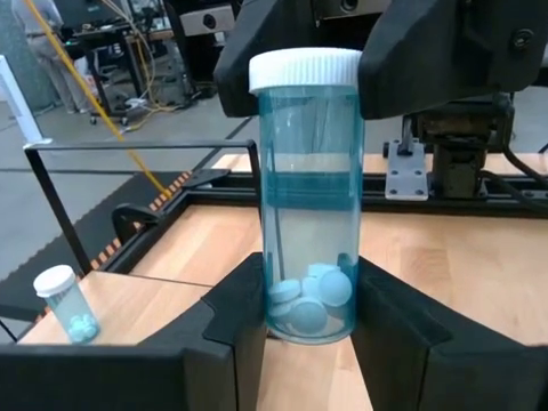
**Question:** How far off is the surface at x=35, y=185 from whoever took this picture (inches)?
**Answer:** It's about 114.9 inches away.

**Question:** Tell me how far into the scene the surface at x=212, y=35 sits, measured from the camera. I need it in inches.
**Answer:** 6.6 inches.

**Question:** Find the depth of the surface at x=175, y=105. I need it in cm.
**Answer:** It's about 425.8 centimetres away.

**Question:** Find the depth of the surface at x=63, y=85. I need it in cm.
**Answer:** It's roughly 418.6 centimetres from the lens.

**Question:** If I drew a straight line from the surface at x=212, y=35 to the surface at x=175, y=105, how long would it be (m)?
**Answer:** 4.374 metres or so.

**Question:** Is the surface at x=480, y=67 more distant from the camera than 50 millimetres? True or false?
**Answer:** True

